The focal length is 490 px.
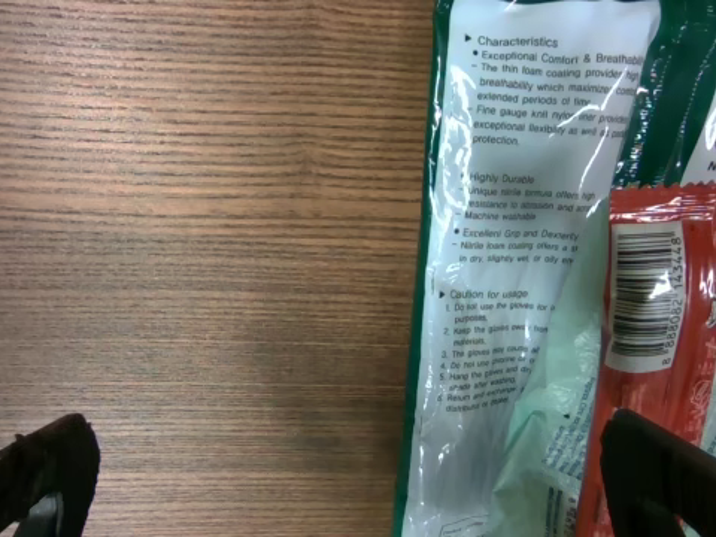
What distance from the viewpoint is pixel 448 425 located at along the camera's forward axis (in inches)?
5.74

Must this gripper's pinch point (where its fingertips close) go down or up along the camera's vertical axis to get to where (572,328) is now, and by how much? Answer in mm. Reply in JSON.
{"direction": "up", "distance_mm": 18}

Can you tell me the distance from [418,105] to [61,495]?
0.402 ft

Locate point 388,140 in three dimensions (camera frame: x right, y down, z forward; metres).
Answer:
(0.009, -0.037, 0.140)

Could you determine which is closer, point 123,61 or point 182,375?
point 123,61

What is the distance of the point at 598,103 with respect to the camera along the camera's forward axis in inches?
4.99

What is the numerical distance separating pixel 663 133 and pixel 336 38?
92 millimetres

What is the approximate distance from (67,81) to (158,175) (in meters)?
0.034

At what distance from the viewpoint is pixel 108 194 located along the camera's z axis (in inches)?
5.53

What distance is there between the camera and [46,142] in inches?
5.34

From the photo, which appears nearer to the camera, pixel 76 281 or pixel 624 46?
pixel 624 46

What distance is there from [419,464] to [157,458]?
0.089 meters

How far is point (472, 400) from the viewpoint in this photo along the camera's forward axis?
0.145m

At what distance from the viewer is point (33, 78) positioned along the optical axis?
0.131m

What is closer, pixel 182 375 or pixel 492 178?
pixel 492 178

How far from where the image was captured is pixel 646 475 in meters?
0.076

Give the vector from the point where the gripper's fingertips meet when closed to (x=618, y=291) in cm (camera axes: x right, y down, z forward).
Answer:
(5.8, -2.9, 0.8)

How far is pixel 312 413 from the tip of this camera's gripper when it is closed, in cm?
6.9

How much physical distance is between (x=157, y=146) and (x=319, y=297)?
2.55 inches

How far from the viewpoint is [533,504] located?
0.469ft

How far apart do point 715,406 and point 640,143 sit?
0.235 ft

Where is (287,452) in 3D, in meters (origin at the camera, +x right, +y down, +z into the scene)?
(-0.024, 0.063, 0.165)

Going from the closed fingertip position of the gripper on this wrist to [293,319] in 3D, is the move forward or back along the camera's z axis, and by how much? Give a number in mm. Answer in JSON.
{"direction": "forward", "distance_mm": 58}

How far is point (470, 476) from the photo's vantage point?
15.0 cm

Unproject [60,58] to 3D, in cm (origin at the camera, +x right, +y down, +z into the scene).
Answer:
(-8.1, -5.7, 13.0)
